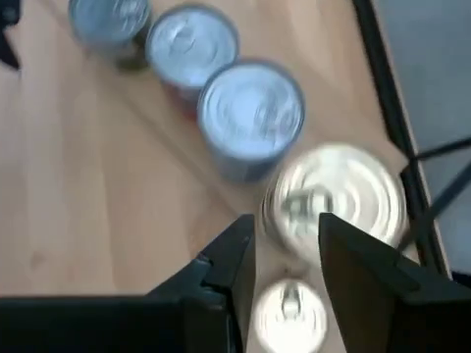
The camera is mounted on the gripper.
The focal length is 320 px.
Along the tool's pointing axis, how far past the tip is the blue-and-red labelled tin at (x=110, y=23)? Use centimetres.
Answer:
about 27.4cm
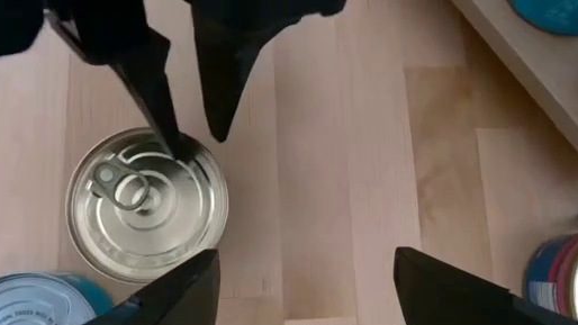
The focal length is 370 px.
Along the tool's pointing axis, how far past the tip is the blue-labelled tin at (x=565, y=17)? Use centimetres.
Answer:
about 13.7cm
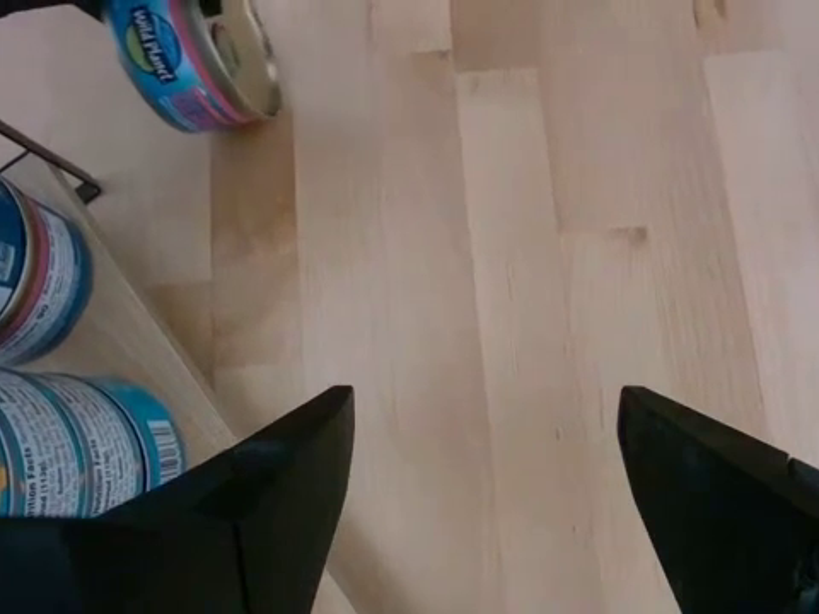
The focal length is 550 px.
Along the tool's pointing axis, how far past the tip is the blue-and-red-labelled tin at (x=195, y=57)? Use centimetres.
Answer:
about 15.6cm
